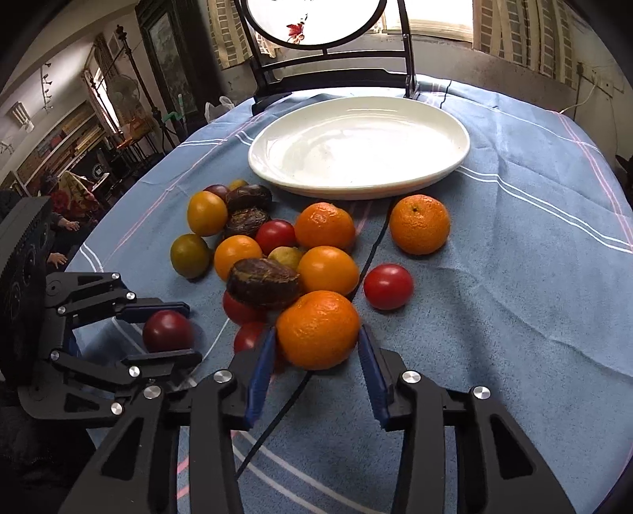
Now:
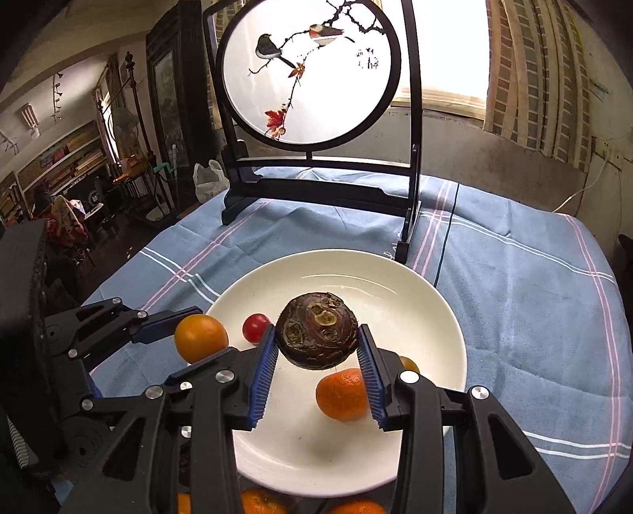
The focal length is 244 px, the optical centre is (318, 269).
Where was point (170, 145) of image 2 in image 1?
[175, 95]
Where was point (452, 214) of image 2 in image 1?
[446, 93]
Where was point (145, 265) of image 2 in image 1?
[185, 150]
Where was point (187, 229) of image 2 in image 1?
[221, 122]
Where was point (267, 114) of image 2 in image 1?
[288, 26]
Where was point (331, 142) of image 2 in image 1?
[342, 40]
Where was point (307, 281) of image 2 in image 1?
[336, 116]
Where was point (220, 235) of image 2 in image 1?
[254, 118]
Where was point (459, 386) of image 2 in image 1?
[466, 140]
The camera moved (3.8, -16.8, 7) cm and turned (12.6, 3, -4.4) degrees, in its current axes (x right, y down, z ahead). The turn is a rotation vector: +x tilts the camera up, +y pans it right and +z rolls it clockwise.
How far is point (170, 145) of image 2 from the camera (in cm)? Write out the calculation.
In image 1: (175, 95)
Lens distortion: too large to triangulate
Depth by eye ≈ 135.0 cm
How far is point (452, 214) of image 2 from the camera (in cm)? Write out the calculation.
In image 1: (446, 93)
Lens distortion: too large to triangulate
Depth by eye ≈ 38.5 cm
